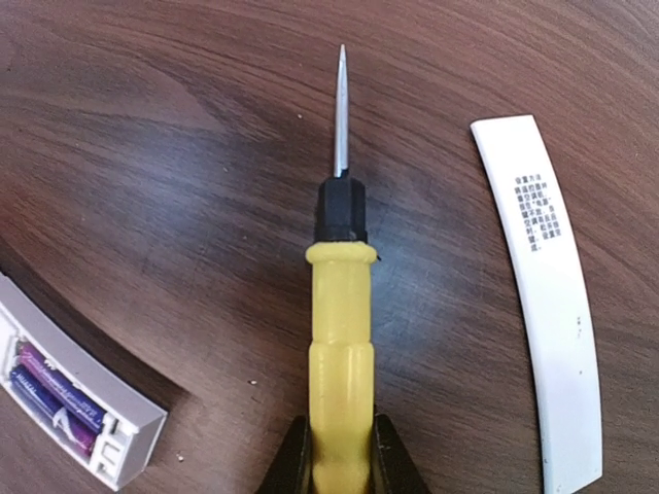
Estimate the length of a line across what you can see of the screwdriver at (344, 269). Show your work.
True size ~ 1.4 cm
Endpoints: (312, 269), (370, 269)
Size in the image = 370 - 312 = 58 px
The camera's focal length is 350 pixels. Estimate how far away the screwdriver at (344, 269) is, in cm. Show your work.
Distance from the camera = focal length * true size / size in the image = 350 * 1.4 / 58 = 8.4 cm
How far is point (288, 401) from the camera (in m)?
0.105
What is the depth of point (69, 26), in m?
0.136
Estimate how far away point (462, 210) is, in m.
0.115
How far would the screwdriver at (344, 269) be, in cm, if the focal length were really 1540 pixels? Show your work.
Distance from the camera = focal length * true size / size in the image = 1540 * 1.4 / 58 = 37.2 cm
